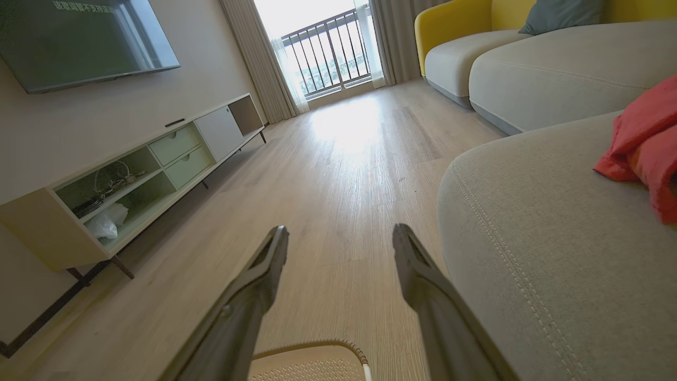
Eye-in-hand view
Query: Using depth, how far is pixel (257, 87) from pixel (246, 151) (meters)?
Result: Roughly 1.19 m in a straight line.
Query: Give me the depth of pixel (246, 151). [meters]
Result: 2.62 m.
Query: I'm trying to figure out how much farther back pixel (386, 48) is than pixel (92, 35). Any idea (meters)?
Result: By about 1.67 m.
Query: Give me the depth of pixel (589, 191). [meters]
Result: Approximately 0.27 m.
